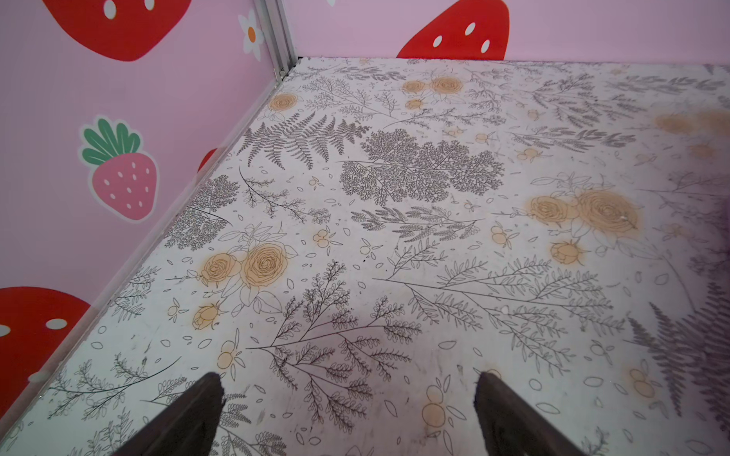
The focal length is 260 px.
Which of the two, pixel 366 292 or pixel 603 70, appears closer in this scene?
pixel 366 292

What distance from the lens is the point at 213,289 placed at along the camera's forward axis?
0.206 m

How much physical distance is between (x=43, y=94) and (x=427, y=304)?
334 mm

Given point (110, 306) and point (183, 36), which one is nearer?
point (110, 306)

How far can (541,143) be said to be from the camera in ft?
0.897

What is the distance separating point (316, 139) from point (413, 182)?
0.419ft

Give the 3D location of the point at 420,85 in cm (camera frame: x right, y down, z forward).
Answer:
(7.1, -17.3, 35.4)

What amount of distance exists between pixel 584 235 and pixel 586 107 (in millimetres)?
169

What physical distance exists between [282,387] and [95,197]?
25.2cm

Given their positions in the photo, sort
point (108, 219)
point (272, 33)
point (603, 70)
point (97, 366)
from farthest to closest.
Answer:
point (272, 33) > point (603, 70) > point (108, 219) > point (97, 366)

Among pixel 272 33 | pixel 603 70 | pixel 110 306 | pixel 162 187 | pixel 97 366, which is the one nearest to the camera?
pixel 97 366

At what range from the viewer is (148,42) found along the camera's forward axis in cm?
26.8

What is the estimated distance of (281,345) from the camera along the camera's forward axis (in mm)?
178

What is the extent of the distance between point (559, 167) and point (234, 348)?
310 millimetres

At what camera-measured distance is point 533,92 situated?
0.324 metres

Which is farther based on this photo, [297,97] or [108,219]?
[297,97]

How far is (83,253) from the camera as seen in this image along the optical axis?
0.772 feet

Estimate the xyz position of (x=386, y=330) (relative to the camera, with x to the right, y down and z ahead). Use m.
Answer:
(0.014, 0.066, 0.179)

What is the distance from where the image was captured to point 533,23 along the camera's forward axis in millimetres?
370

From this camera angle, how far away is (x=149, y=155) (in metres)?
0.284

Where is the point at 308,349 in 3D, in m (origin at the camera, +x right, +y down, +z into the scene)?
(-0.039, 0.078, 0.175)

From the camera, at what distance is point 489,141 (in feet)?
0.924

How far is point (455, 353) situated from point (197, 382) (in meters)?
0.171
